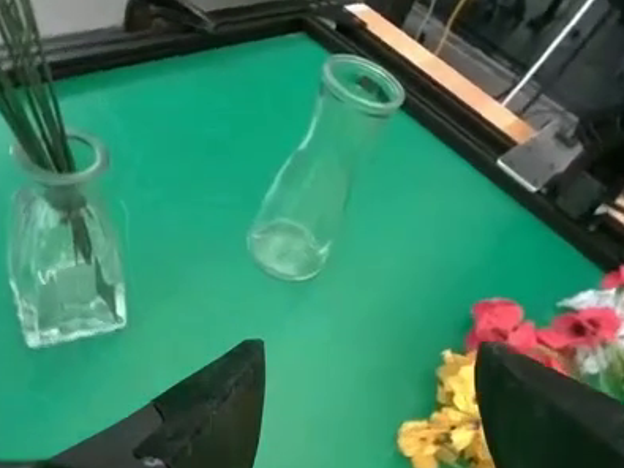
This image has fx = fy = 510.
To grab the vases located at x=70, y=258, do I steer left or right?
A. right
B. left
B. left
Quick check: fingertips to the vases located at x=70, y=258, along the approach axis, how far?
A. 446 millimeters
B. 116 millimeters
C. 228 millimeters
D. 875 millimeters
B. 116 millimeters
